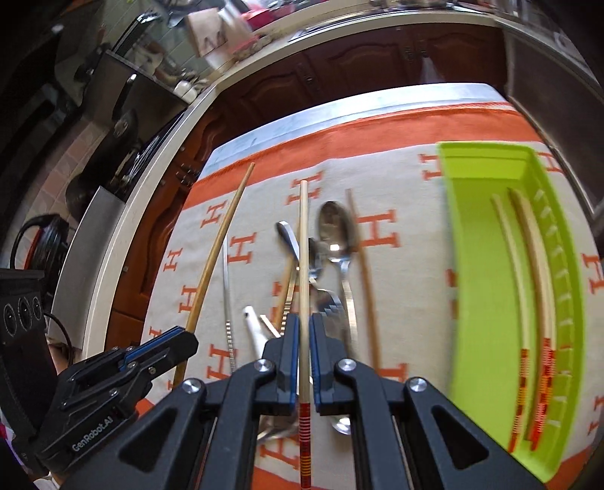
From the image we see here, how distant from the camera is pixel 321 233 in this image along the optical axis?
0.23m

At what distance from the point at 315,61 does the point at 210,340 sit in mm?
828

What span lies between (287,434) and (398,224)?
225 mm

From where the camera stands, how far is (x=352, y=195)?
0.25m

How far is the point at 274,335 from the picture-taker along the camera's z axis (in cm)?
21.0

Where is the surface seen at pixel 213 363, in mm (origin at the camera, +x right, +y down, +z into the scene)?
(-106, 123, 239)

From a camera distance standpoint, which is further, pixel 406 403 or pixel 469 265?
pixel 469 265

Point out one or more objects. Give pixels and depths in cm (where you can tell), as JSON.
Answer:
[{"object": "brown chopstick", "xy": [364, 271], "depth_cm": 20.7}, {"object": "pale chopstick", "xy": [304, 245]}, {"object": "green tray", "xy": [487, 149], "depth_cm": 15.3}]

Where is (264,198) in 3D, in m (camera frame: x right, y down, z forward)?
(-0.055, -0.087, 0.319)

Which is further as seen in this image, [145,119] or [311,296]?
[145,119]

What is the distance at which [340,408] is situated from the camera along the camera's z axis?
6.6 centimetres

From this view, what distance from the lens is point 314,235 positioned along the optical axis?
9.88 inches

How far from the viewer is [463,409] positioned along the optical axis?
11.6cm

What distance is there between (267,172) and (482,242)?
309 millimetres

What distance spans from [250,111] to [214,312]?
0.82 m

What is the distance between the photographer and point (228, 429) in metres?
0.05

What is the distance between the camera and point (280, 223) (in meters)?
0.27

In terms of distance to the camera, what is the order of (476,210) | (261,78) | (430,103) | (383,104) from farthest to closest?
(261,78) → (383,104) → (430,103) → (476,210)
